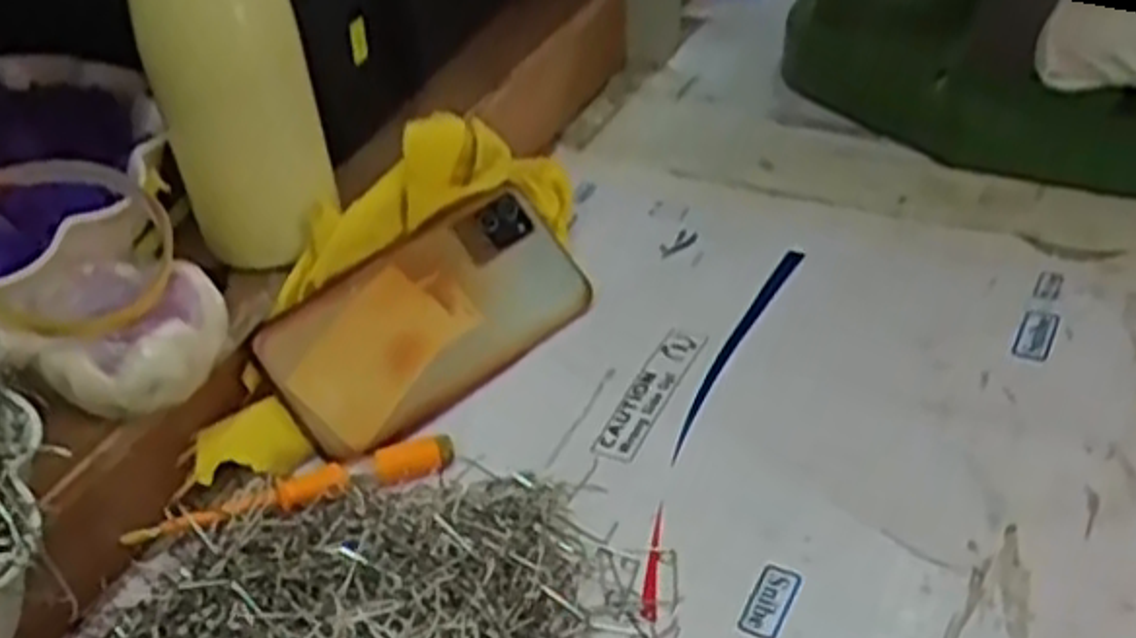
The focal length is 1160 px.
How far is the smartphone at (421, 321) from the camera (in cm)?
54.8
